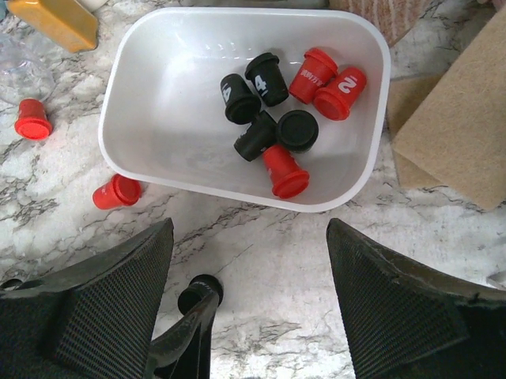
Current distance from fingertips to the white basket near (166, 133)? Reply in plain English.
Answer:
Something like 23cm.
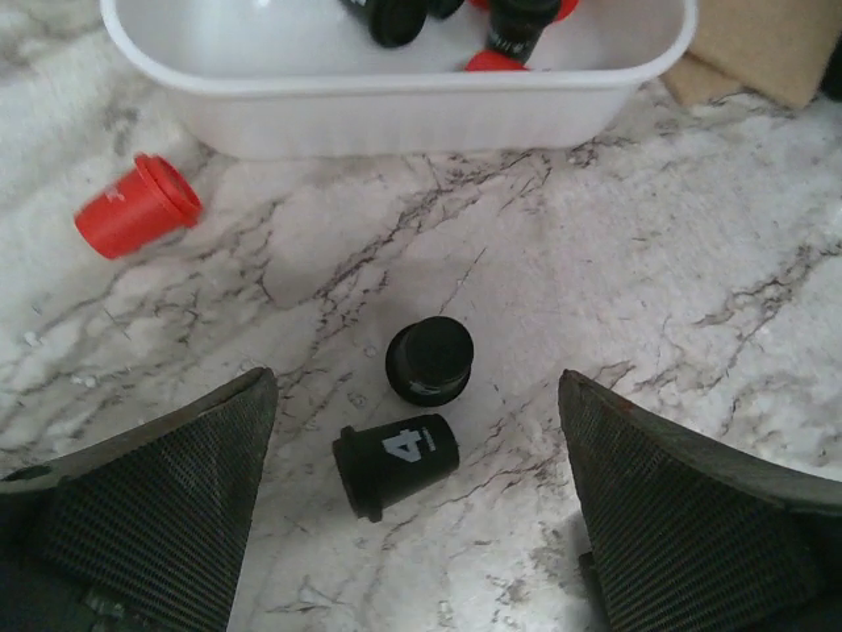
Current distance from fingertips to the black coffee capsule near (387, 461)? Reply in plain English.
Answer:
Something like 5cm.
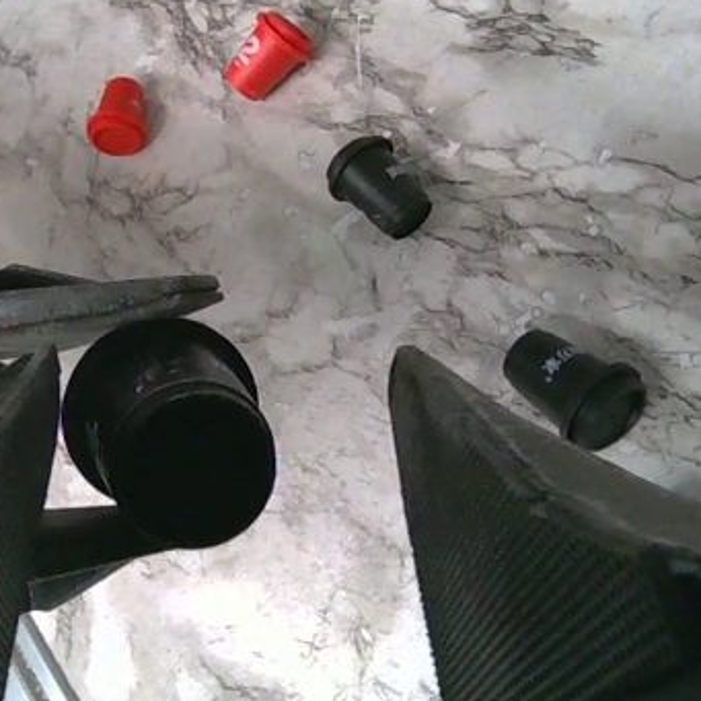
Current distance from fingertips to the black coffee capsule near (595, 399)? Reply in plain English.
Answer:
Something like 18cm.
